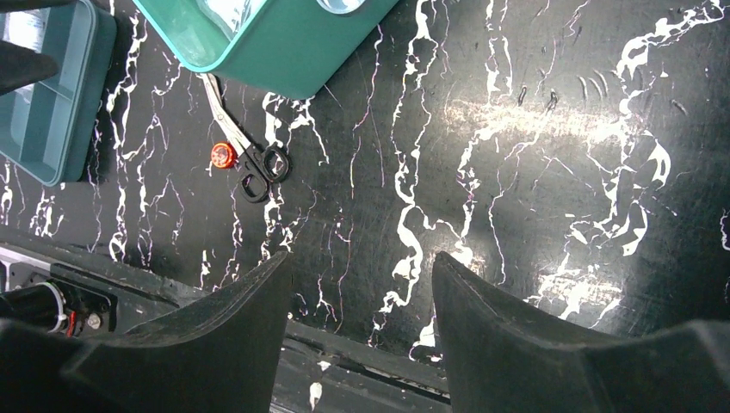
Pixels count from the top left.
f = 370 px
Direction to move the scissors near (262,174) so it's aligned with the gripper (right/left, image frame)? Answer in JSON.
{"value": "right"}

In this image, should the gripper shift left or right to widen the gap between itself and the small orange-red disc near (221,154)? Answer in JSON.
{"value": "right"}

